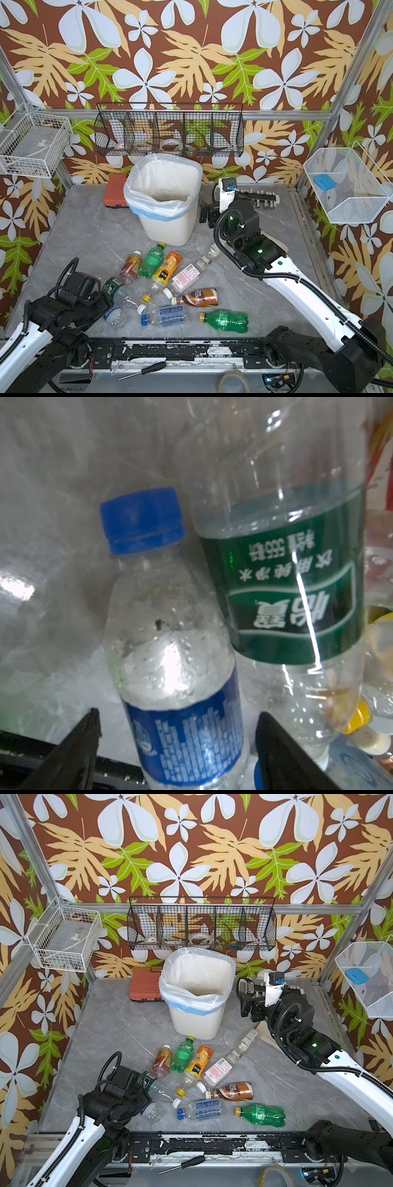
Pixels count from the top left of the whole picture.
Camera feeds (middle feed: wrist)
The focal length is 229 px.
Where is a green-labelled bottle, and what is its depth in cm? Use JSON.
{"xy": [286, 580], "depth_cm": 8.4}
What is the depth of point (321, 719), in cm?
11.6
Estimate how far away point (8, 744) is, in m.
0.126
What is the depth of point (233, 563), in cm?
9.1
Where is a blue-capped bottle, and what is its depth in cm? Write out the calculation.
Location: (170, 665)
Edge pixels: (109, 669), (227, 636)
Size in the image = √((227 − 109)² + (669 − 636)²) = 123 px
Actual size ≈ 5.0 cm
Depth = focal length × actual size ÷ size in the image = 229 × 5.0 ÷ 123 = 9.3 cm
